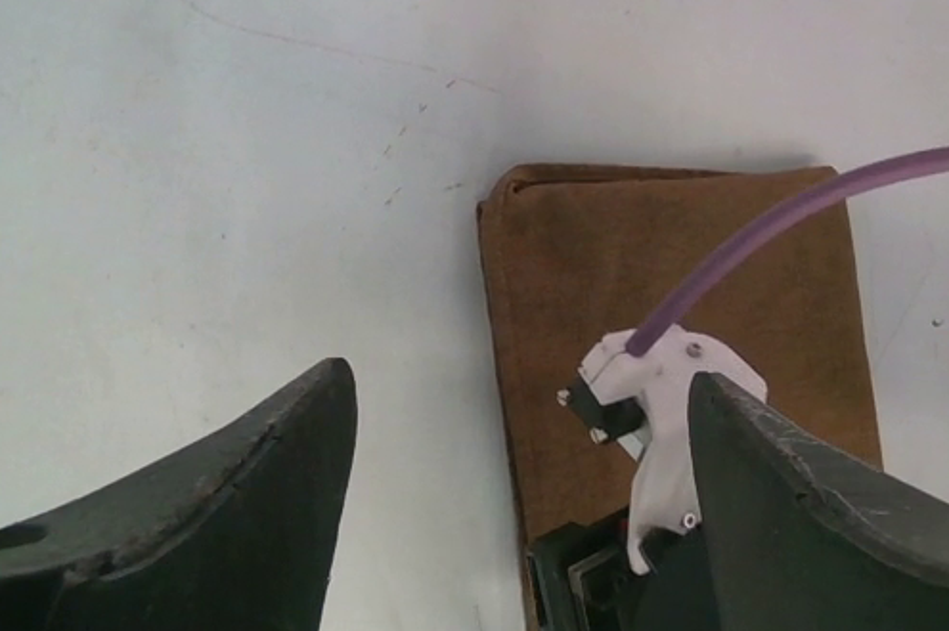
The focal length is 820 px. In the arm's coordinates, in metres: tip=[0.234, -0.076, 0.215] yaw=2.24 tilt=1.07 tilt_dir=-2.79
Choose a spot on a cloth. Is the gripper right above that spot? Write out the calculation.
Cloth: at (592, 232)
Where the gripper would land: (263, 383)
Gap right in the image ≈ 0.150 m
Gap up in the image ≈ 0.072 m
Image right, in the arm's axes = (cos(yaw), sin(yaw)) = (cos(2.24), sin(2.24)) = (-0.620, 0.784)
Image up, in the arm's axes = (-sin(yaw), cos(yaw)) = (-0.784, -0.620)
Move = gap right × image right + gap up × image up = 0.150 × (-0.620, 0.784) + 0.072 × (-0.784, -0.620) = (-0.149, 0.073) m
New position = tip + move = (0.234, -0.076) + (-0.149, 0.073) = (0.085, -0.003) m
Distance to move = √((-0.149)² + 0.073²) = 0.166 m
Lined up (within 0.02 m)? 0.166 ≥ 0.02, so no
